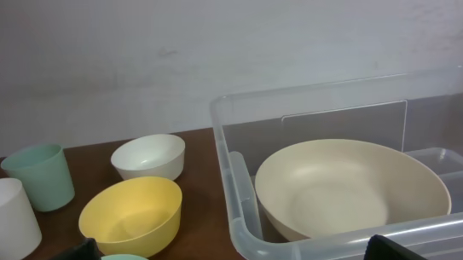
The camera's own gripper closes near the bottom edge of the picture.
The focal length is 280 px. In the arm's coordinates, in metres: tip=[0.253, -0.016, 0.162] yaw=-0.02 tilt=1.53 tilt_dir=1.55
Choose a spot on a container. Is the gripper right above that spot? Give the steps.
Container: pixel (304, 250)
Spot straight below the gripper: below the picture
Offset right in the picture ≈ 0.035 m
Offset up in the picture ≈ 0.045 m
Picture right, in the arm's axes = (cos(yaw), sin(yaw)) = (cos(-0.02), sin(-0.02)) = (1.000, -0.020)
Picture up, in the arm's axes = (-sin(yaw), cos(yaw)) = (0.020, 1.000)
Move = offset right * picture right + offset up * picture up = 0.035 * (1.000, -0.020) + 0.045 * (0.020, 1.000) = (0.036, 0.044) m
New position = tip + move = (0.253, -0.016) + (0.036, 0.044) = (0.289, 0.028) m
Distance to move = sqrt(0.036^2 + 0.044^2) = 0.057 m
Lined up (within 0.02 m)? 0.057 >= 0.02, so no
